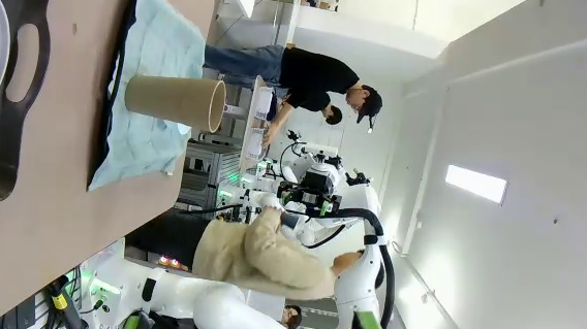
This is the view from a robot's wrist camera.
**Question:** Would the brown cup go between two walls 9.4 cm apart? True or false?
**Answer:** True

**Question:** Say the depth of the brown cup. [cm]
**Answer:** From the lens, the brown cup is about 56.1 cm away.

